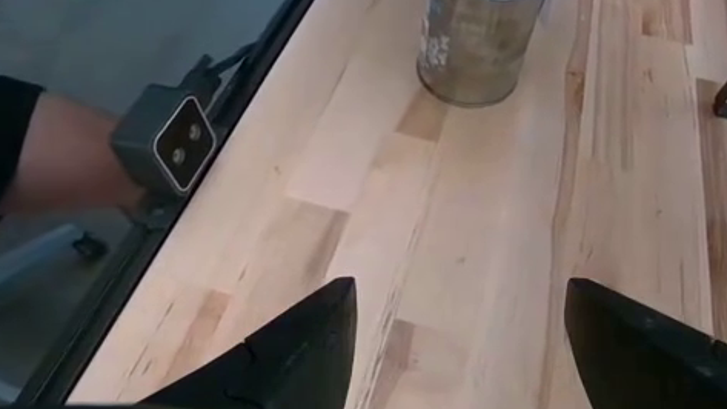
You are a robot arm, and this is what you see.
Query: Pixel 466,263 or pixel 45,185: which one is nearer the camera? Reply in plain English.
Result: Of pixel 466,263 and pixel 45,185, nearest the camera position is pixel 466,263.
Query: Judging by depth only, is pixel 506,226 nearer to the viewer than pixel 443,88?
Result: yes
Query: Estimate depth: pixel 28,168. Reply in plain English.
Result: Pixel 28,168 has a depth from the camera of 25.9 in.
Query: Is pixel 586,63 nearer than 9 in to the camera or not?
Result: no
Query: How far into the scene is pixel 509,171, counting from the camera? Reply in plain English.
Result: The distance from the camera to pixel 509,171 comes out to 12.7 in.
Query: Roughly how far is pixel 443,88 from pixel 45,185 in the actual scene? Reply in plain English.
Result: Pixel 45,185 lies at a distance from pixel 443,88 of about 21.9 in.
